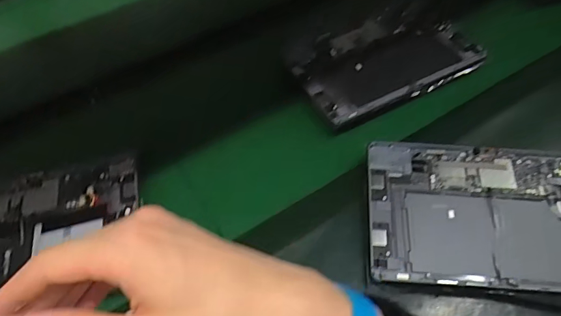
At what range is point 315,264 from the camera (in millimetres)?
441

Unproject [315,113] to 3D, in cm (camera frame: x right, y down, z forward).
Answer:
(4.6, -5.9, 54.9)

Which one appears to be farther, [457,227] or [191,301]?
[457,227]

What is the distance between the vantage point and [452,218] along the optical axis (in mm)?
449

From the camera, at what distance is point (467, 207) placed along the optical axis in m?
0.458

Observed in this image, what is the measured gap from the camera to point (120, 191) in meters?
0.488

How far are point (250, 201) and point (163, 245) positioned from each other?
285 millimetres

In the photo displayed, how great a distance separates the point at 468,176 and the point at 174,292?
38.8 cm

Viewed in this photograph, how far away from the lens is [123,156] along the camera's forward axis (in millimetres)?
519

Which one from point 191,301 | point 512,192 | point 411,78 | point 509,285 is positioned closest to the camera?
point 191,301

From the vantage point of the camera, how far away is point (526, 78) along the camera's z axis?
0.609 m

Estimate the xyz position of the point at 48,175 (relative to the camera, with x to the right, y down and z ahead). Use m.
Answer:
(-0.276, 0.021, 0.509)

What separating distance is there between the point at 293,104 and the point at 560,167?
336 mm

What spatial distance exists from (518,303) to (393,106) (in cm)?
27.4

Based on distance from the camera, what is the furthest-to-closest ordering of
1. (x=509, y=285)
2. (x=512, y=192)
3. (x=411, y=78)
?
(x=411, y=78) > (x=512, y=192) > (x=509, y=285)

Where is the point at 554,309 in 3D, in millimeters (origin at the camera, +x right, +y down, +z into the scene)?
(267, 148, 398)

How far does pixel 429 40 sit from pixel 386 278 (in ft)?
1.247

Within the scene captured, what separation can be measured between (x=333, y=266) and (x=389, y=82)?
27.3 cm

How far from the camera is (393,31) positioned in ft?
2.054

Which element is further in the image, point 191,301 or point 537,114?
point 537,114

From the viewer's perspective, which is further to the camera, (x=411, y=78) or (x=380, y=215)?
(x=411, y=78)

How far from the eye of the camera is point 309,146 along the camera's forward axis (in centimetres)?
53.5

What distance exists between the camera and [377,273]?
16.34 inches
